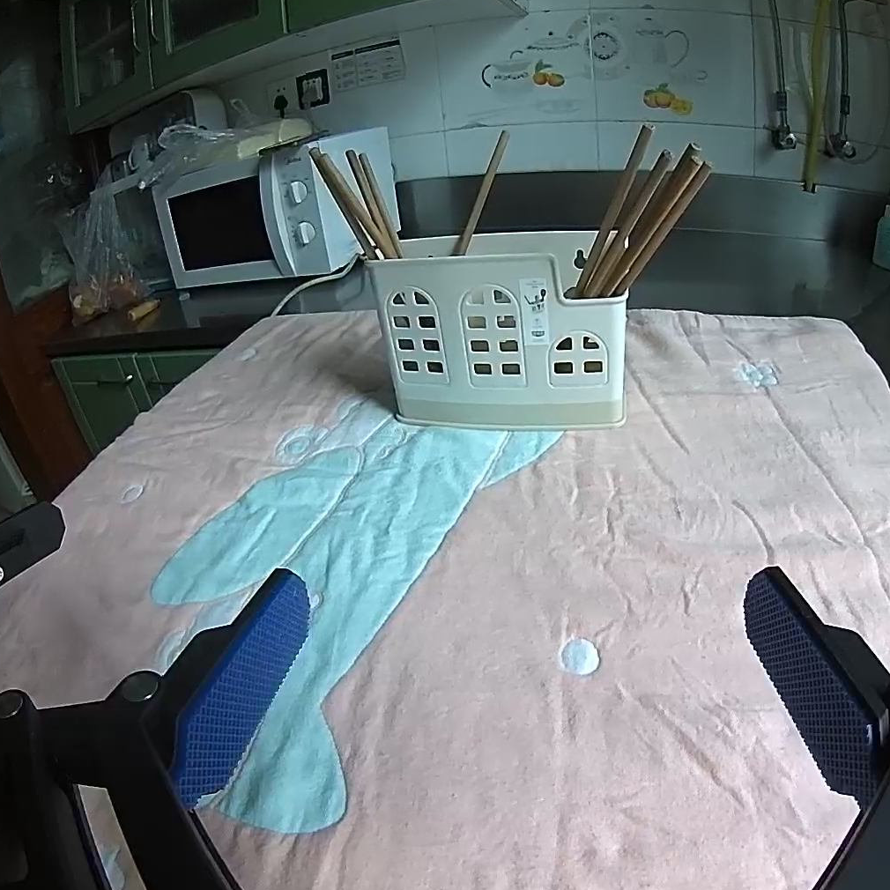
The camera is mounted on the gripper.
The cream plastic utensil holder is roughly 187 millimeters across.
Of the white microwave and the cream plastic utensil holder, the more remote from the camera is the white microwave.
